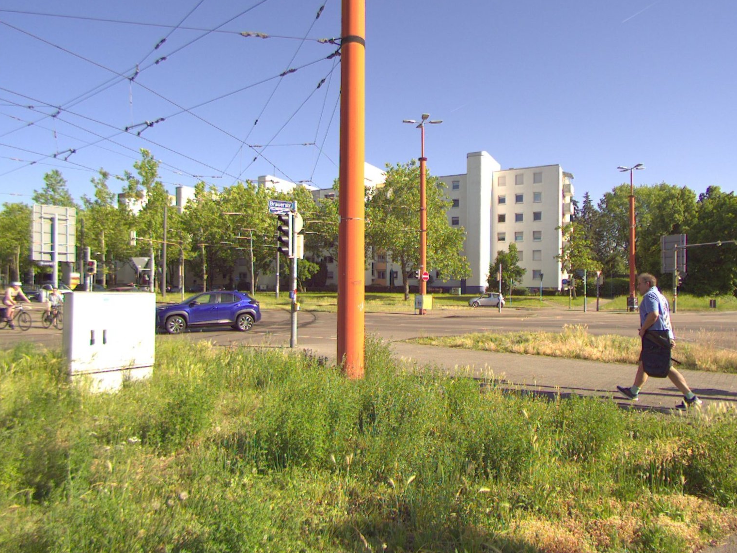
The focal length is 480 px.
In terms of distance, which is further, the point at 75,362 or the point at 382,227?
the point at 382,227

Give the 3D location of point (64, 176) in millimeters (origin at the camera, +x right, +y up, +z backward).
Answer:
(-35839, 11307, -57020)

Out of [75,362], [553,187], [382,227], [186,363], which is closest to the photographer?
[75,362]

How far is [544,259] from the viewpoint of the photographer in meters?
69.6

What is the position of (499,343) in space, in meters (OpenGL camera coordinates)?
(3.42, -1.67, -12.29)

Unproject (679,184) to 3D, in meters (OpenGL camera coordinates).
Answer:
(49.78, 14.05, -75.50)

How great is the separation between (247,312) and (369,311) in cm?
1218

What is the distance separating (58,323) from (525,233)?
70370 millimetres

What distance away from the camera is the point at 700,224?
58641 mm

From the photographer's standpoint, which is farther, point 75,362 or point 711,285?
point 711,285

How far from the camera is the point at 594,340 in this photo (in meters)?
11.7

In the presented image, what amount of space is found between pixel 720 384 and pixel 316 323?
1594 centimetres

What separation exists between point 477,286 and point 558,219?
15832mm

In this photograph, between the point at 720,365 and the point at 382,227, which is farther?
the point at 382,227

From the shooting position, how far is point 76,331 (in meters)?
6.58

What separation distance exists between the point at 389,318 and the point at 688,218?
190 feet

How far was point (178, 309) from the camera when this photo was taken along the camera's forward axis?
17.9 m

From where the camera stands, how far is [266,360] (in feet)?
25.3

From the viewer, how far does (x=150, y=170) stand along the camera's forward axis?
45819 millimetres

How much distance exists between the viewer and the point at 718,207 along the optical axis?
60083 millimetres

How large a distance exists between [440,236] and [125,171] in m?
33.3

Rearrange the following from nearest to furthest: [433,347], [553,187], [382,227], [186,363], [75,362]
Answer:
[75,362] < [186,363] < [433,347] < [382,227] < [553,187]

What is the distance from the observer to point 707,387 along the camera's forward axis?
7.27 metres
